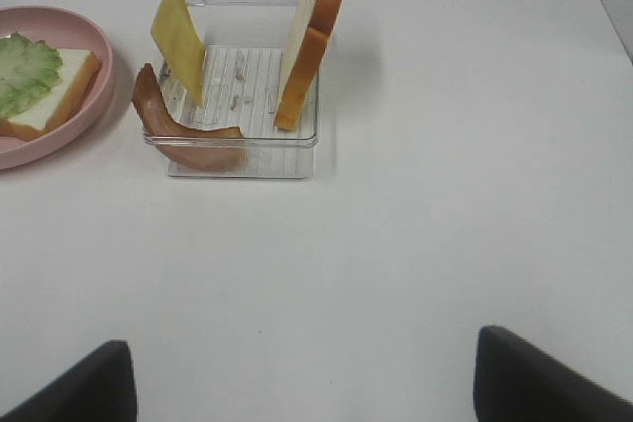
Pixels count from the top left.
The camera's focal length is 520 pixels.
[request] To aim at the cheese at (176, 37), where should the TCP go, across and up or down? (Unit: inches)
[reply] 3.8 to the left; 2.6 up
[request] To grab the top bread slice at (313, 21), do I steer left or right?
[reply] right
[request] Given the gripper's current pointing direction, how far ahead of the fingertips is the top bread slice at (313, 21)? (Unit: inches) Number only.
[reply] 11.9
